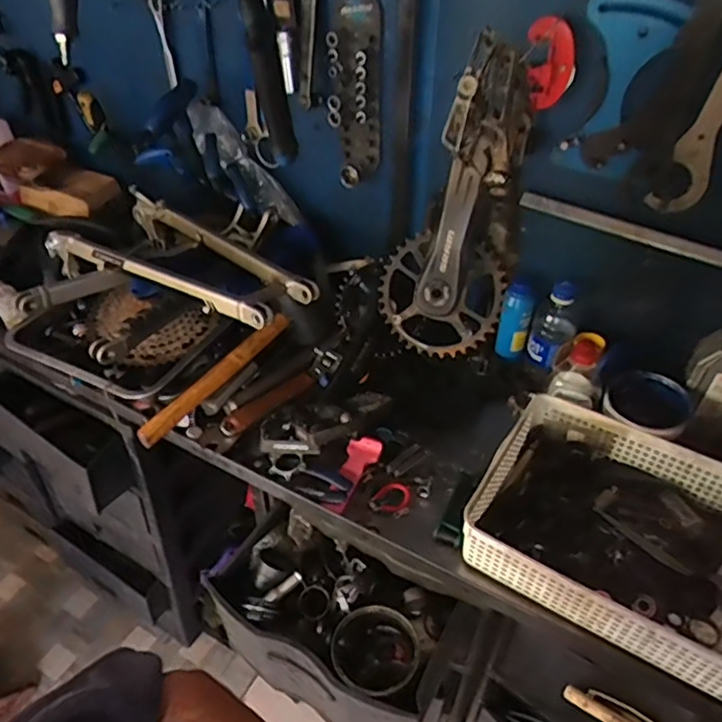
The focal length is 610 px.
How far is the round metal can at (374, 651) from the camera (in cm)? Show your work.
Opposite edges: (376, 604), (376, 698)
Actual span ≈ 11.2 cm
Apparent span = 698 − 604 = 94 px
Depth = focal length × actual span / apparent span = 610 × 11.2 / 94 = 72.7 cm
